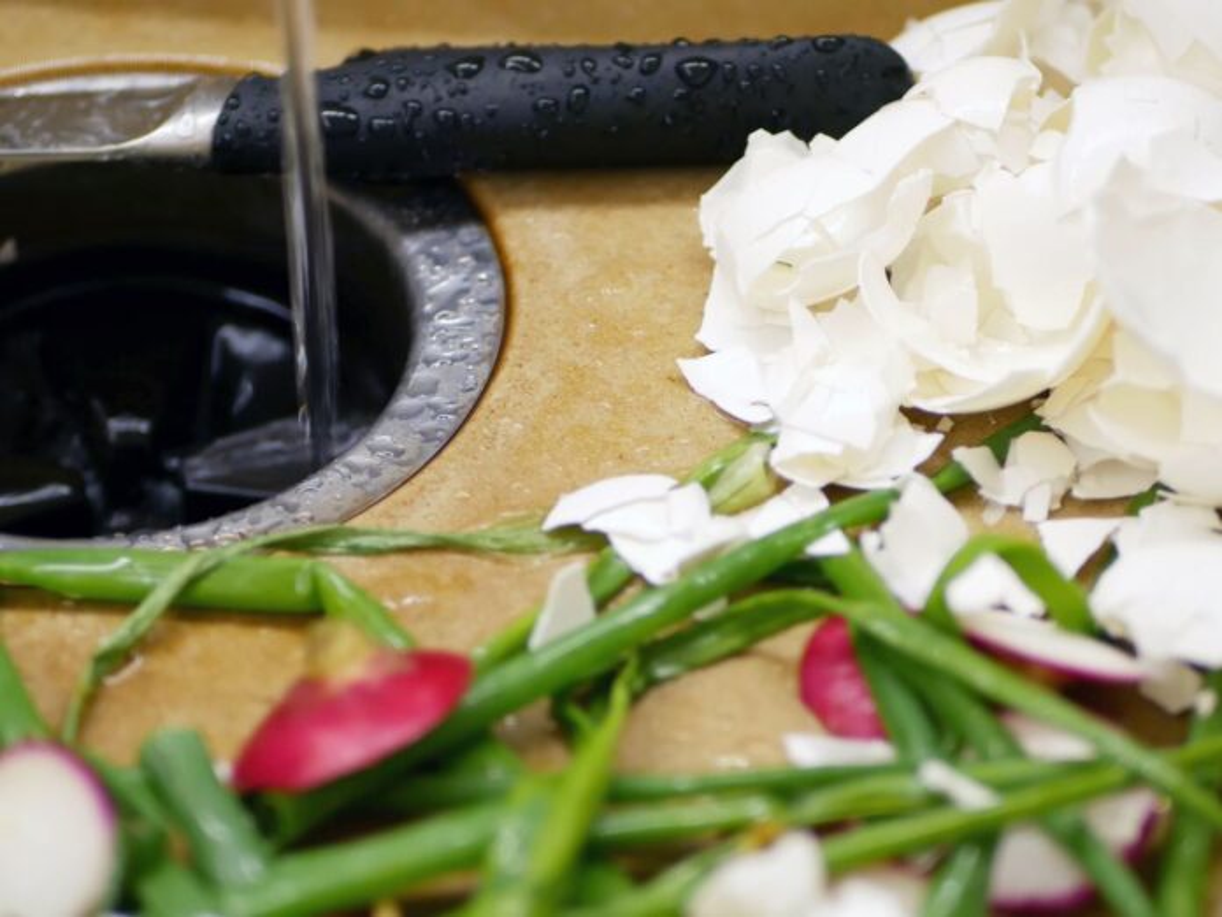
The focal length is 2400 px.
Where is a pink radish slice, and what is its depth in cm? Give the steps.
Pixel: (352, 719)
Opposite edges: (234, 775), (469, 663)
Apparent size = √((469 - 234)² + (775 - 663)²) = 260 px
True size ≈ 3.0 cm
Depth = focal length × true size / apparent size = 2400 × 3.0 / 260 = 27.7 cm
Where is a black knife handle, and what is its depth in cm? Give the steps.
Pixel: (566, 104)
Opposite edges: (218, 130), (908, 83)
Apparent size = √((908 - 218)² + (130 - 83)²) = 692 px
True size ≈ 11.1 cm
Depth = focal length × true size / apparent size = 2400 × 11.1 / 692 = 38.5 cm
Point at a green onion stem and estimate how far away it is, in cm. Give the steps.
Pixel: (204, 808)
Opposite edges: (155, 733), (248, 882)
Apparent size = √((248 - 155)² + (882 - 733)²) = 176 px
True size ≈ 2.1 cm
Depth = focal length × true size / apparent size = 2400 × 2.1 / 176 = 28.6 cm
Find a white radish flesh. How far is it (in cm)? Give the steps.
Pixel: (1052, 647)
Opposite edges: (959, 619), (1147, 675)
Apparent size = √((1147 - 959)² + (675 - 619)²) = 196 px
True size ≈ 2.4 cm
Depth = focal length × true size / apparent size = 2400 × 2.4 / 196 = 29.4 cm
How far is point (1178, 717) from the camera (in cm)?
30.7
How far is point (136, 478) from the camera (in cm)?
41.2
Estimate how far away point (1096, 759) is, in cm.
28.3
